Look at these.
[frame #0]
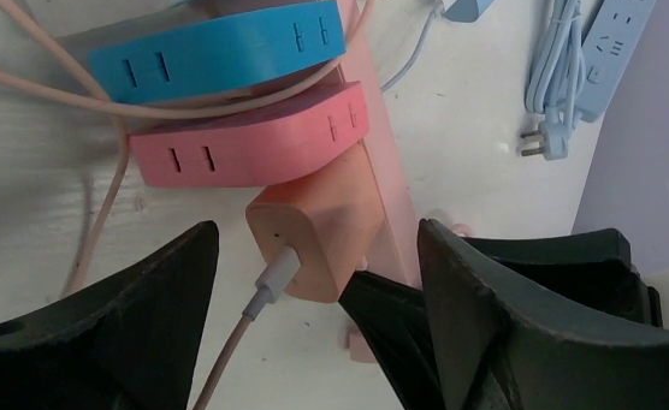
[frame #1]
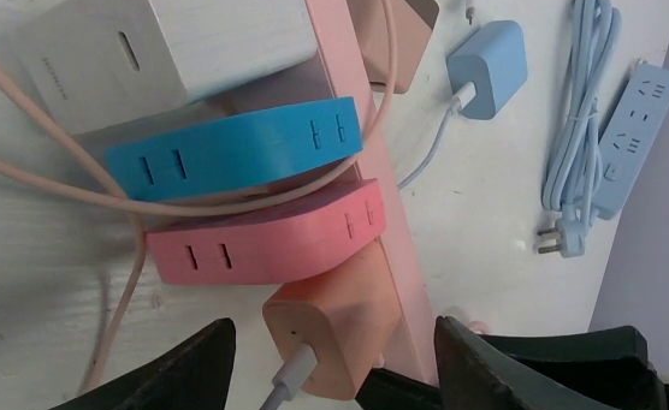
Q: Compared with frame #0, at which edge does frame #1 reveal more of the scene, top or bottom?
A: top
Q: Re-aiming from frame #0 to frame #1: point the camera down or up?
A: up
